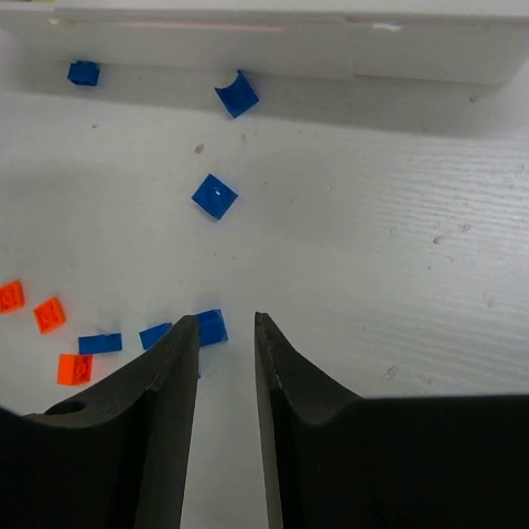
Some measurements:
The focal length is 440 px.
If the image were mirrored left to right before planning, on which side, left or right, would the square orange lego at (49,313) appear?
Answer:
Right.
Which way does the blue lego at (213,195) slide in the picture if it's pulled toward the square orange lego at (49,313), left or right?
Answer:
Left.
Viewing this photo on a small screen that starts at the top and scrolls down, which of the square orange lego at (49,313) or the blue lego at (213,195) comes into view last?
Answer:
The square orange lego.
